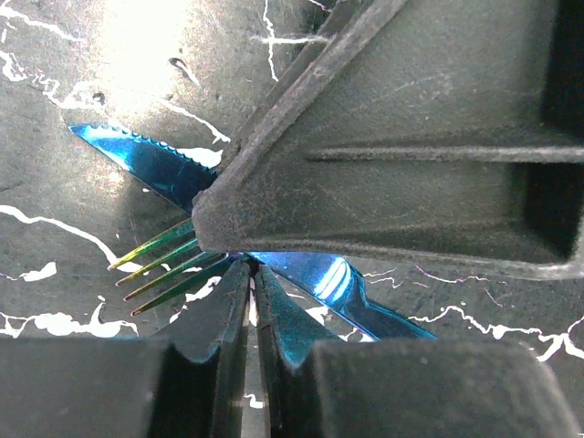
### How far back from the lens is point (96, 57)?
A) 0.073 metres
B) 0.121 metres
B)

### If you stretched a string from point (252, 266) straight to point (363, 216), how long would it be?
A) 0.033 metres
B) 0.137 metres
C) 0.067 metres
C)

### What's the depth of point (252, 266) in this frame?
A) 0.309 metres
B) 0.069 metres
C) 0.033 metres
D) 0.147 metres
D)

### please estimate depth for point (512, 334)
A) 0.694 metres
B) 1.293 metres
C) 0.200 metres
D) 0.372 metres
C)

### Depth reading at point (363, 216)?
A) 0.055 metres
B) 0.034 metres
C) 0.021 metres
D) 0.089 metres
D)

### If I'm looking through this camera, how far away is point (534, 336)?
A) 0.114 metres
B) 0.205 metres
B)

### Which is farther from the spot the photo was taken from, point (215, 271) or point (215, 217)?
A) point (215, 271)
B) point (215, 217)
A)

